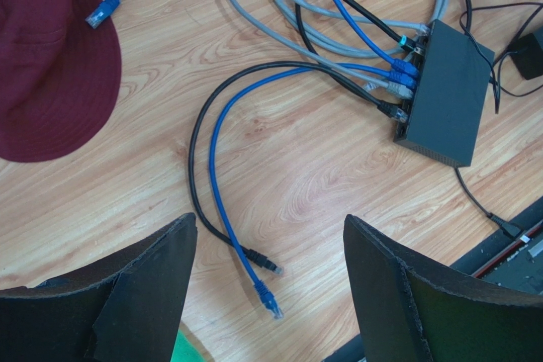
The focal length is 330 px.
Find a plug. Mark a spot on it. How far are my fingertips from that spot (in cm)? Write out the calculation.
Where the fingertips would meet: pixel (269, 225), depth ≈ 14.9 cm
Plug: pixel (267, 299), depth ≈ 33.6 cm
Ahead = object depth − fingertip depth = 33.6 − 14.9 = 18.7 cm
Right of the fingertips ≈ -0.3 cm
Down from the fingertips ≈ 10.1 cm
Distance = √(ahead² + right² + down²) = √(18.7² + (-0.3)² + 10.1²) = 21.3 cm
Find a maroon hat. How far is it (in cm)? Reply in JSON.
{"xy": [32, 64], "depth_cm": 26.2}
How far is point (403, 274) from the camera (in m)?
0.084
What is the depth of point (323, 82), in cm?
40.6
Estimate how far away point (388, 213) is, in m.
0.407
